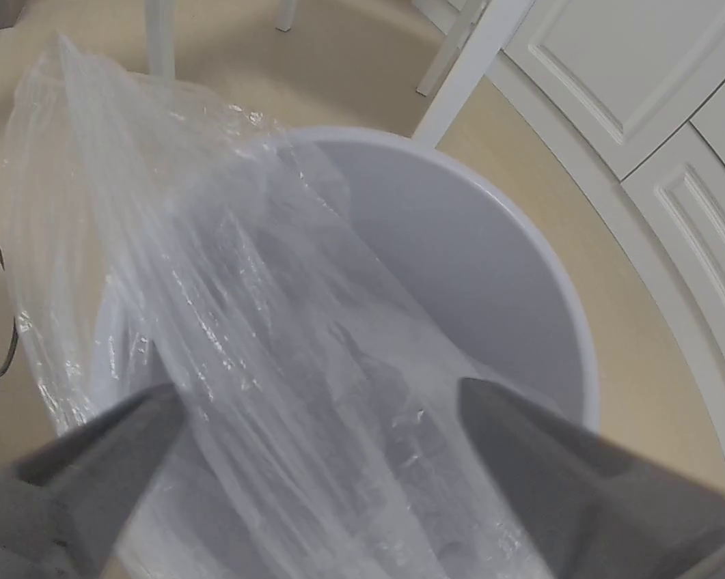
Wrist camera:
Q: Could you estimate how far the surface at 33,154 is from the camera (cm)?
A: 32.2 cm
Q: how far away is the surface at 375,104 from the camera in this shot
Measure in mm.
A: 579 mm
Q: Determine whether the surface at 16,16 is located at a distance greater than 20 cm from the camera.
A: yep
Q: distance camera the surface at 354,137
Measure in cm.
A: 18.2 cm
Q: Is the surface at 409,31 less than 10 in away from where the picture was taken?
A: nope
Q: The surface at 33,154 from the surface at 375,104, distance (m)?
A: 0.554 m
